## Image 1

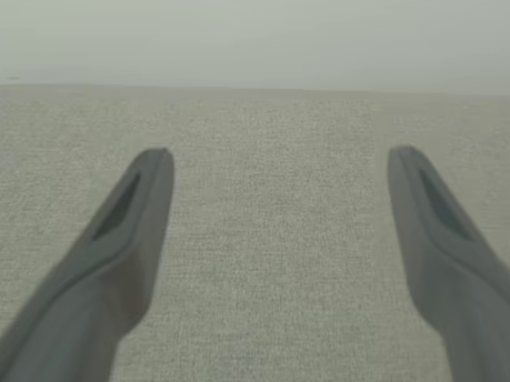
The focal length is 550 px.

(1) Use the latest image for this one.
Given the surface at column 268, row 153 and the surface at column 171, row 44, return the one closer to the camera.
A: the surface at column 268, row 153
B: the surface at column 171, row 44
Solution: A
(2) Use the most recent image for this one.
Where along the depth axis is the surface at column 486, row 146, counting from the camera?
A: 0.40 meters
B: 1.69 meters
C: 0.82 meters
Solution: A
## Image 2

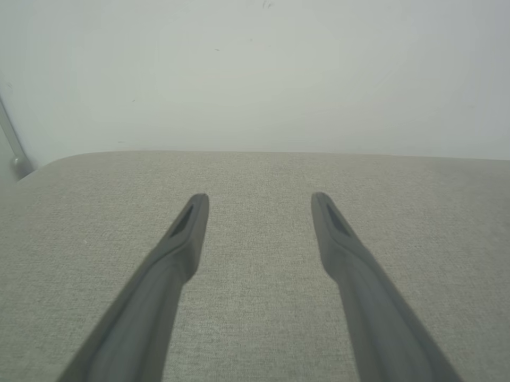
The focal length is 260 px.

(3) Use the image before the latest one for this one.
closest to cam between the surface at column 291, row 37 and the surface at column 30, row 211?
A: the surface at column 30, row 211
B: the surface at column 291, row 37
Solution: A
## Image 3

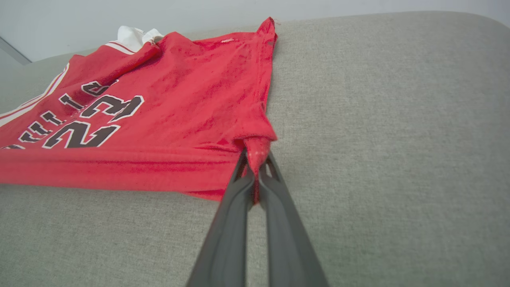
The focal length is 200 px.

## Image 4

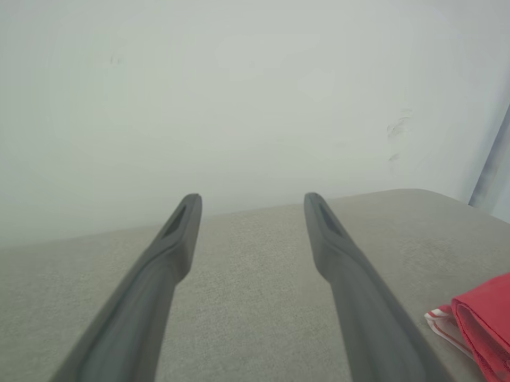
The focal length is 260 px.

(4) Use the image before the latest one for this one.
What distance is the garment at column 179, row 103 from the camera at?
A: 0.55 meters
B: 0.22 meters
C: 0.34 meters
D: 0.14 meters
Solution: B
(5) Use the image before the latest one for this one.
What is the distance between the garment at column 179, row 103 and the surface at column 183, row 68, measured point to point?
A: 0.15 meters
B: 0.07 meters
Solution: B
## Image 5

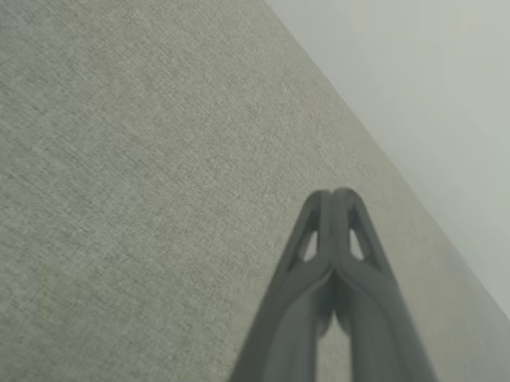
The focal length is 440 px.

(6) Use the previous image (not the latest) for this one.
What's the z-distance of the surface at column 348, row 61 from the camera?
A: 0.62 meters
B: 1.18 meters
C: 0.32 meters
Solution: A
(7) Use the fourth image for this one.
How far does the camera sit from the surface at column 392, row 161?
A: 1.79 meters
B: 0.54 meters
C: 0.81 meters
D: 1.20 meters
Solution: C
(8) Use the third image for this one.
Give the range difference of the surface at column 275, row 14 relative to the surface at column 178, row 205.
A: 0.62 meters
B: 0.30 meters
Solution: B
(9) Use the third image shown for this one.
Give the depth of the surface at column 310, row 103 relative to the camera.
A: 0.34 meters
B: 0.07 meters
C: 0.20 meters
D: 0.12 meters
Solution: C
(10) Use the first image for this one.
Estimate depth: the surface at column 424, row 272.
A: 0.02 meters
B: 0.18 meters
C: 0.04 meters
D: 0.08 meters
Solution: D
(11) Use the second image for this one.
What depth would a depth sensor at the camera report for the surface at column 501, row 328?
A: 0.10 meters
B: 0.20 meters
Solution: B
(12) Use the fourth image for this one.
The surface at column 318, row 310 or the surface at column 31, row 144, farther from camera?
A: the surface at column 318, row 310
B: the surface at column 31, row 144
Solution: B
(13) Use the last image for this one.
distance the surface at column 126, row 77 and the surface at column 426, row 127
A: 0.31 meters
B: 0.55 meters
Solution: B
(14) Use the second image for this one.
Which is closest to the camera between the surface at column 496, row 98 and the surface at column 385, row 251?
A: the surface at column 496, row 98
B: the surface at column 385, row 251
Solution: B
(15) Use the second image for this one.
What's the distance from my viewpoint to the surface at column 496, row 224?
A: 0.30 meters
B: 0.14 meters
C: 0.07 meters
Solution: A
